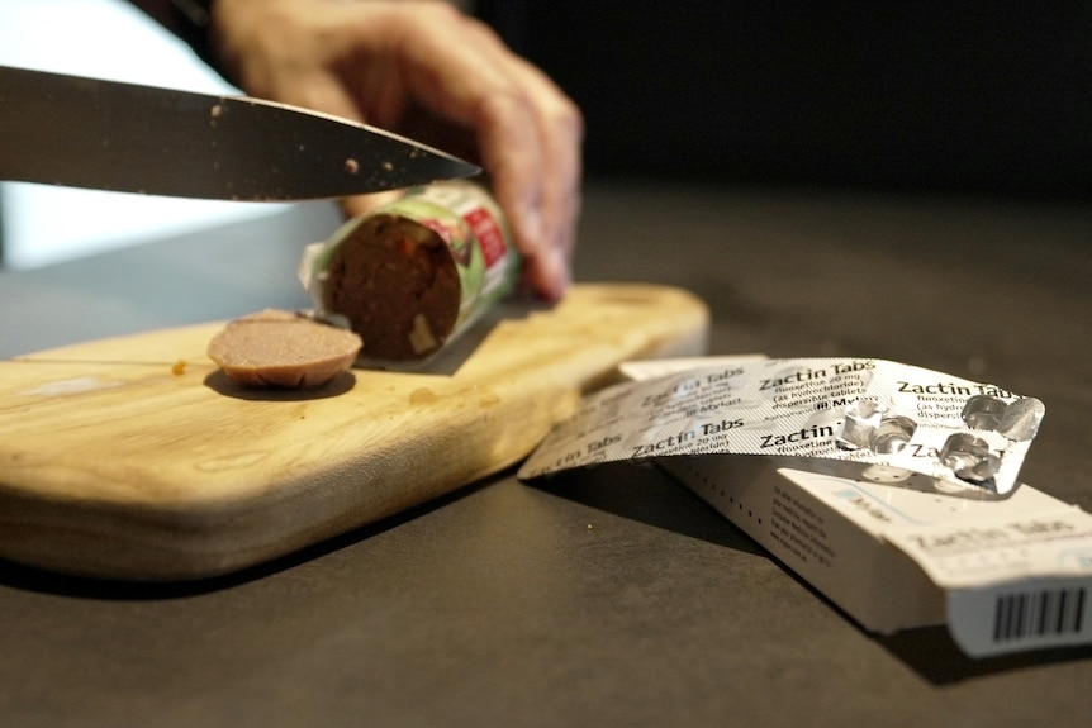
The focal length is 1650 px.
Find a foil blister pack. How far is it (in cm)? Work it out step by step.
Pixel: (812, 422)
Edge pixels: (565, 422), (1036, 429)
Size in the image = √((1036 - 565)² + (429 - 422)²) = 471 px
Actual size ≈ 10.9 cm
Distance from the camera = focal length · actual size / size in the image = 1650 · 10.9 / 471 = 38.2 cm
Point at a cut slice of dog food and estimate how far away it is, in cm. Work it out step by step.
Pixel: (283, 350)
Edge pixels: (208, 348), (359, 352)
Size in the image = √((359 - 208)² + (352 - 348)²) = 151 px
Actual size ≈ 3.9 cm
Distance from the camera = focal length · actual size / size in the image = 1650 · 3.9 / 151 = 42.6 cm
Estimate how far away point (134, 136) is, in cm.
42.5
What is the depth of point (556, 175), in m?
0.565
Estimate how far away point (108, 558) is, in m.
0.364
